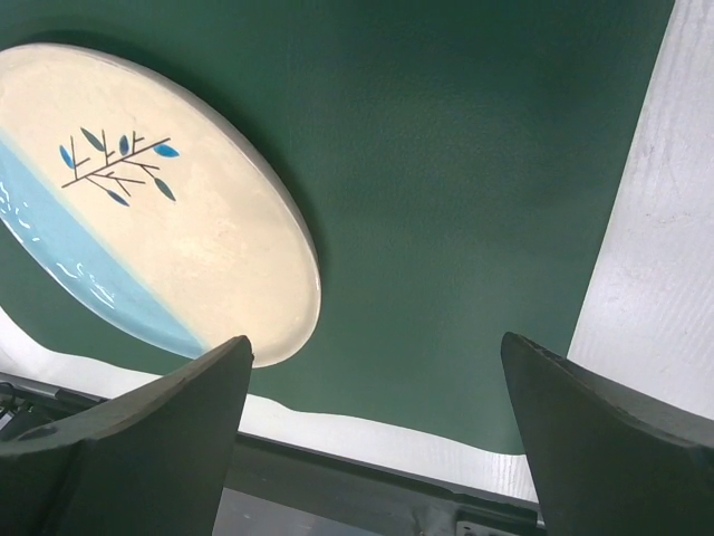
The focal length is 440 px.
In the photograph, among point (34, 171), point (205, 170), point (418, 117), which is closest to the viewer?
point (418, 117)

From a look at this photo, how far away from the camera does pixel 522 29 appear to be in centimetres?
13.5

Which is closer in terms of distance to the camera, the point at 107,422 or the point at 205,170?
the point at 107,422

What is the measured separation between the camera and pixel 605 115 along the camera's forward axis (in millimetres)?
145

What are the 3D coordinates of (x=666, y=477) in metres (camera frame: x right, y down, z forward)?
(0.046, 0.031, 0.065)

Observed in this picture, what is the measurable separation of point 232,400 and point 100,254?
193 millimetres

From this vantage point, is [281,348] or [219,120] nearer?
[219,120]

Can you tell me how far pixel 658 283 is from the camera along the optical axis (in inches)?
7.15

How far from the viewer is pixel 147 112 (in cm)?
18.7

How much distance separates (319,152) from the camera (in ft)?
0.610

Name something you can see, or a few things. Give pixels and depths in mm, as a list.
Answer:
- plate [146, 191]: 220 mm

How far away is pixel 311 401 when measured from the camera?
0.335 meters

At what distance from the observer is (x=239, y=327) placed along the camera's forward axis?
27.9 centimetres

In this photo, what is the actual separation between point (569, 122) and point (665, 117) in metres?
0.029

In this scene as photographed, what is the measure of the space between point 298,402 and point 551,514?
0.847 ft

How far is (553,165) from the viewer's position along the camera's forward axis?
0.528 ft

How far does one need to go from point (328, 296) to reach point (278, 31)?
5.33 inches

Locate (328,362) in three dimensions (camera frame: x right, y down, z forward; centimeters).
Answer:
(-2.0, 5.9, 29.2)
